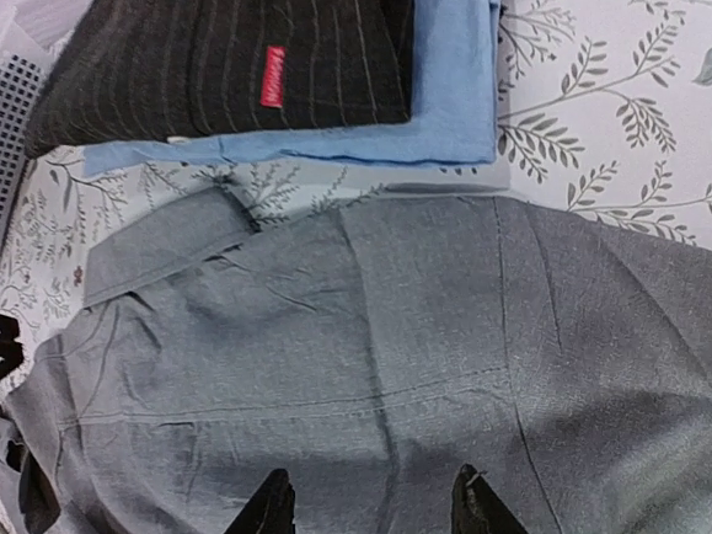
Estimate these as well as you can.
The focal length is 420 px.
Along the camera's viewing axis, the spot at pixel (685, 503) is 11.5 centimeters out.
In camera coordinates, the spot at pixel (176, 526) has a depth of 22.0 centimeters.
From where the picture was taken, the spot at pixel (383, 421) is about 17.6 centimeters away.
